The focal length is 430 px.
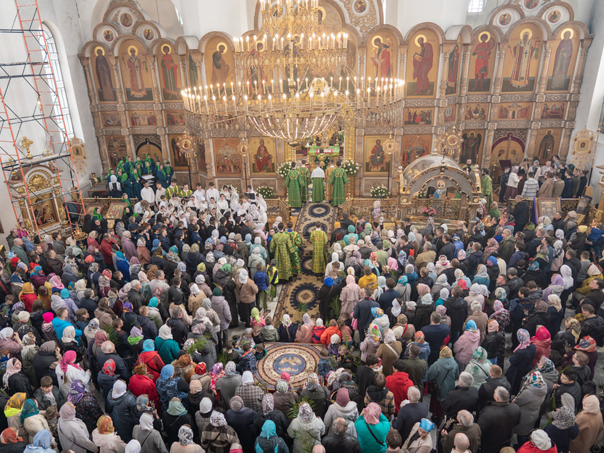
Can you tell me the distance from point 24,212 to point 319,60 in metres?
11.3

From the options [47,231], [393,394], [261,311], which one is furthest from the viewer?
[47,231]

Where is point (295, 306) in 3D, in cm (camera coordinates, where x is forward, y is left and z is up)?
(1048, 16, -196)

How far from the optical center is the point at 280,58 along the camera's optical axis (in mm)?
7283

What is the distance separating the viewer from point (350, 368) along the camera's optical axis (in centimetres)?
658

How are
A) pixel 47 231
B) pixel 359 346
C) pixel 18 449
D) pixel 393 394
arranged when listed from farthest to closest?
1. pixel 47 231
2. pixel 359 346
3. pixel 393 394
4. pixel 18 449

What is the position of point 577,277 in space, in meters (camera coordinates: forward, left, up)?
(9.05, -5.73, -1.07)

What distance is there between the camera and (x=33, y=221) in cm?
1347

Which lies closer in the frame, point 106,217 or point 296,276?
point 296,276

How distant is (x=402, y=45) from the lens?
16264 mm

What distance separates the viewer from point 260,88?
7245 mm

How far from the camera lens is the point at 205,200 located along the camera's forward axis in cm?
1484

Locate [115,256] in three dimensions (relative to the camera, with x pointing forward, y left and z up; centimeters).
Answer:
(1049, 461, -75)

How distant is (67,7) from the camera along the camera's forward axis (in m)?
17.1

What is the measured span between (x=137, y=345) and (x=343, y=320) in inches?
135

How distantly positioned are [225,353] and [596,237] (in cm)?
905

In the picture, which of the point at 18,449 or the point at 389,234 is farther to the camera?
the point at 389,234

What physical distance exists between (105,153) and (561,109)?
1927 cm

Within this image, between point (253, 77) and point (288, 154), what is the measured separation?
3346 millimetres

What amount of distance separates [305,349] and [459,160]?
46.1ft

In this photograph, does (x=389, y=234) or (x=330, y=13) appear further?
(x=330, y=13)

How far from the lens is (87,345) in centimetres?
771

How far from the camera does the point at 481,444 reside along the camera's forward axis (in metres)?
5.66
